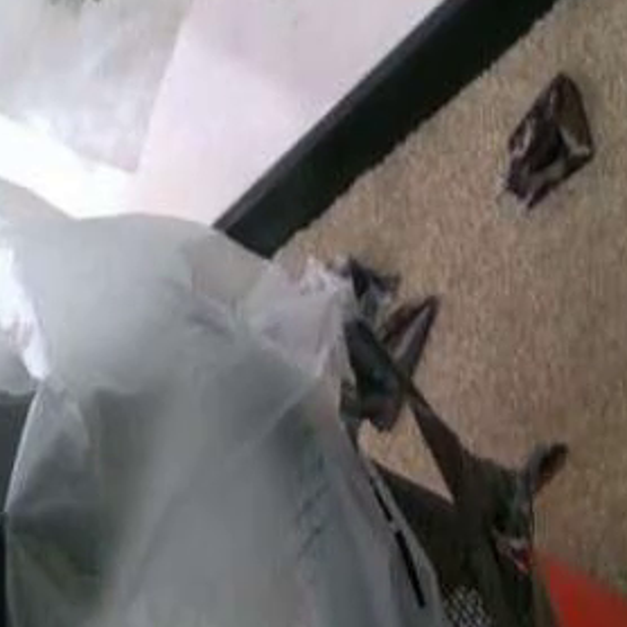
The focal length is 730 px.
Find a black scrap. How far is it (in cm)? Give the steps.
Pixel: (549, 145)
Edge pixels: (521, 120), (578, 168)
Size in the image = sqrt((578 - 521)^2 + (168 - 120)^2) = 75 px
Physical size ≈ 4.4 cm
Depth = focal length * physical size / size in the image = 730 * 4.4 / 75 = 42.8 cm
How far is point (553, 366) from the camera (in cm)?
39.9
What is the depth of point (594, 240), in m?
0.400
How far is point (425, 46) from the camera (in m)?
0.456
